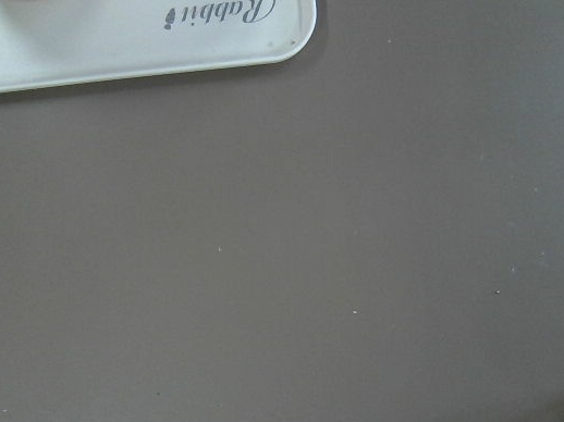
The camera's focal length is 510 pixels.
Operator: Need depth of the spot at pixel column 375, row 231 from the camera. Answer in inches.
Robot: Close to 15.2 in.
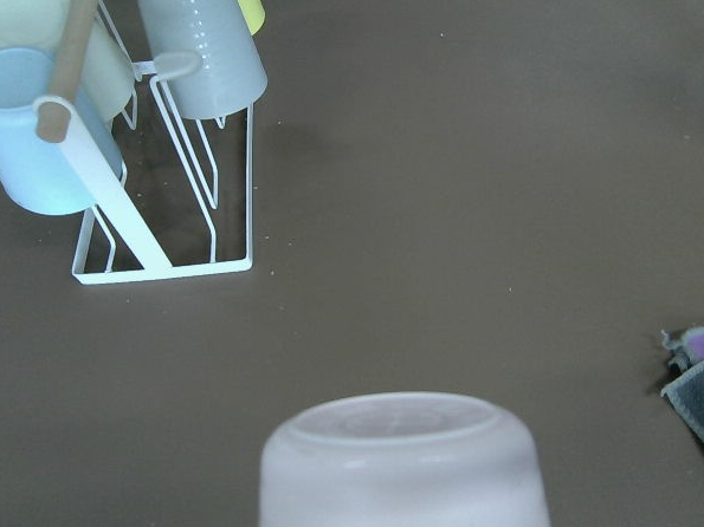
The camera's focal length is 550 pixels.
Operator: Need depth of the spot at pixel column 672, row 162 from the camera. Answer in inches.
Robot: Close to 17.6 in.
